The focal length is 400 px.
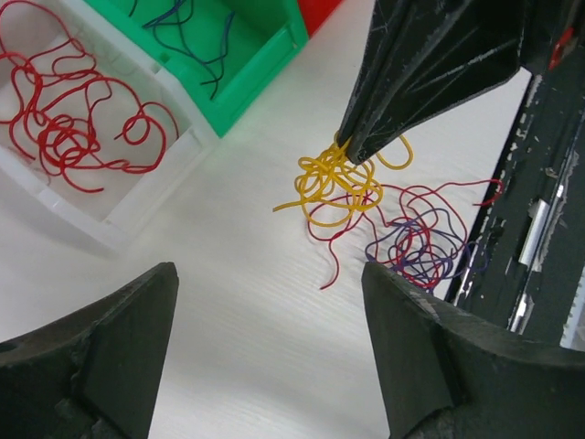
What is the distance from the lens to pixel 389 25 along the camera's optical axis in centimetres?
15.0

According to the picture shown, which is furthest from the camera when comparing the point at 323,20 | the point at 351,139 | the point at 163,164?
the point at 323,20

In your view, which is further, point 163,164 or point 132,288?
point 163,164

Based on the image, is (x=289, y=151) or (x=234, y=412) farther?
(x=289, y=151)

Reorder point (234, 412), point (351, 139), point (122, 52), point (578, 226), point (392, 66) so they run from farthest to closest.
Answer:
point (578, 226), point (234, 412), point (122, 52), point (351, 139), point (392, 66)

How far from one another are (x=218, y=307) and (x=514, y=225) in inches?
11.64

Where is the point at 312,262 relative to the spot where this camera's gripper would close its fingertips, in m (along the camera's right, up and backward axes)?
(0.026, -0.019, -0.204)

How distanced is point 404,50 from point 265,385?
28.0 cm

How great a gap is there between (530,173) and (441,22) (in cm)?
32.8

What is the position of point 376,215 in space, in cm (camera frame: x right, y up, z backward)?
(7.7, 0.4, -37.0)

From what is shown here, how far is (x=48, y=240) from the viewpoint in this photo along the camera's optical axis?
311mm

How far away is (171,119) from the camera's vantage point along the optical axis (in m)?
0.329

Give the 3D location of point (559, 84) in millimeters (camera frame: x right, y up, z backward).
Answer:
(283, 143, -430)

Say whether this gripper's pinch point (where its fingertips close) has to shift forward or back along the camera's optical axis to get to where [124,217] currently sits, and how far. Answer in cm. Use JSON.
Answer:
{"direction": "forward", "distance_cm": 13.8}

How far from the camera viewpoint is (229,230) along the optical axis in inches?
13.44

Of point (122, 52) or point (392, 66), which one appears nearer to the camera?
point (392, 66)

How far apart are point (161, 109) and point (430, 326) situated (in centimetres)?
30.1

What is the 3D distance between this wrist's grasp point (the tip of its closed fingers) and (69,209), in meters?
0.175

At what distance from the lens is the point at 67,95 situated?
1.062 feet

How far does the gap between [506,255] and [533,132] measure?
5.25 inches

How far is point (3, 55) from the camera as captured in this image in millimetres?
280

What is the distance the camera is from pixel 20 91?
0.316 m

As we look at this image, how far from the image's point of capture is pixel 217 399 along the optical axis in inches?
12.65

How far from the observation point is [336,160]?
0.632 feet

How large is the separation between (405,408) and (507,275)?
1.099 feet

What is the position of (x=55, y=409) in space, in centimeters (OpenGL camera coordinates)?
(-4.0, -3.2, -6.4)

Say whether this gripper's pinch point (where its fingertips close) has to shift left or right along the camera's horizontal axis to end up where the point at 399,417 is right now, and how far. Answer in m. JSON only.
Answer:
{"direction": "right", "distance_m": 0.038}
